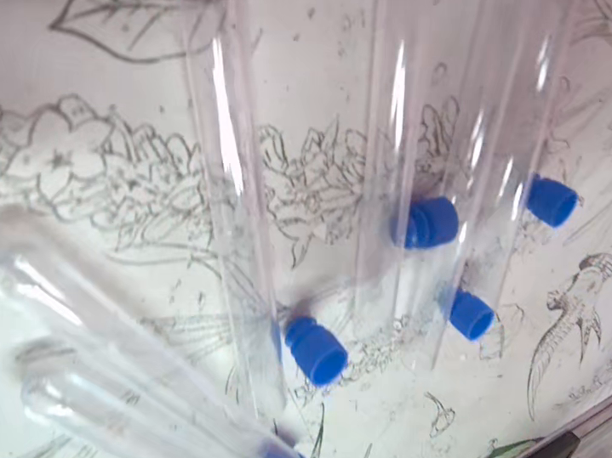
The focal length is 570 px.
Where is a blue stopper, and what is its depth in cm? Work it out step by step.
Pixel: (315, 348)
Edges: (295, 318), (336, 379)
Size in pixels = sqrt((336 - 295)^2 + (379 - 318)^2) = 73 px
Real size ≈ 2.3 cm
Depth = focal length * real size / size in pixels = 570 * 2.3 / 73 = 18.0 cm
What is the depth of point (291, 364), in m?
0.209
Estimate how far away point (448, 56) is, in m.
0.175
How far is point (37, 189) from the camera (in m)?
0.123
